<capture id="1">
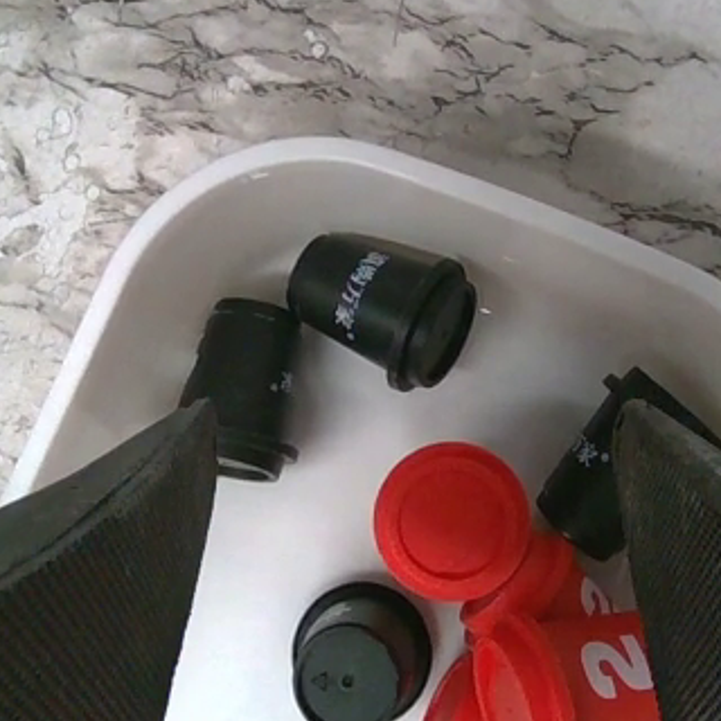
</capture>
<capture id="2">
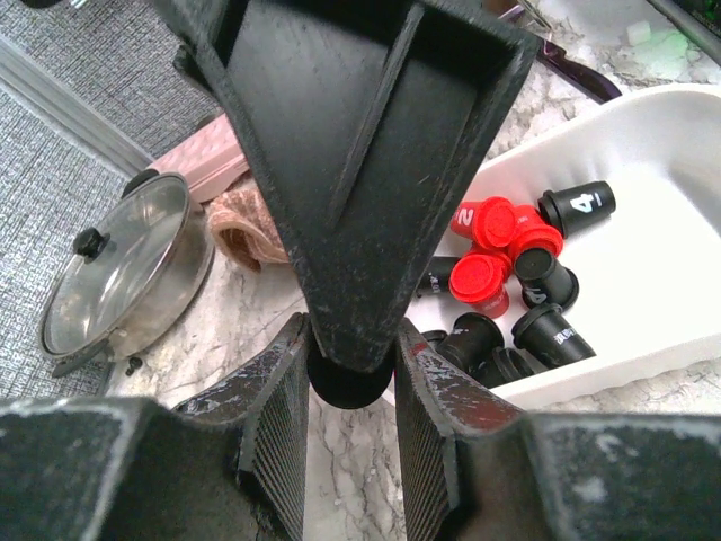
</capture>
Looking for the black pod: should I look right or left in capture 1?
left
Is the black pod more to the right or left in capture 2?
right
